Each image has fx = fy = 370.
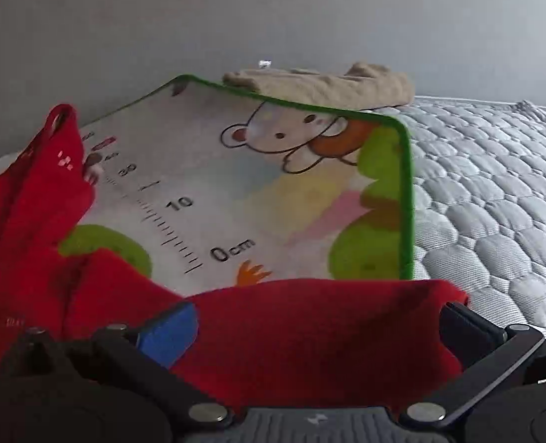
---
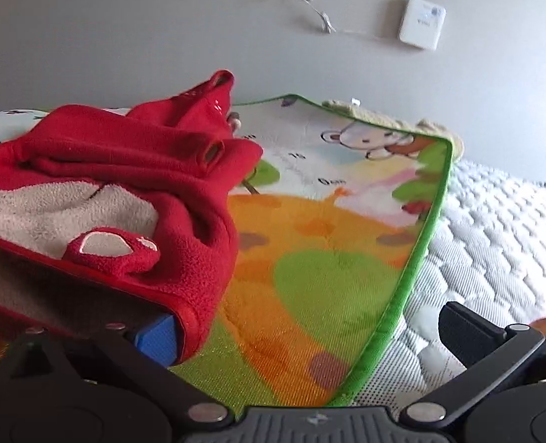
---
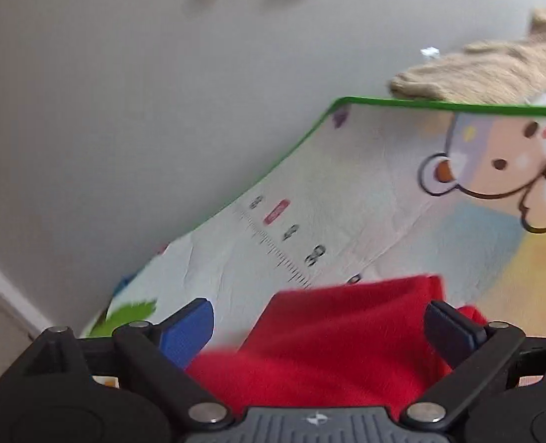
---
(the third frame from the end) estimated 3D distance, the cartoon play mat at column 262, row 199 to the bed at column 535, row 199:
0.422 meters
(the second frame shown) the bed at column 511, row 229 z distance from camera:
0.583 meters
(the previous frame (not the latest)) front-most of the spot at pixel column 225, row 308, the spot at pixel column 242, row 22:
the spot at pixel column 225, row 308
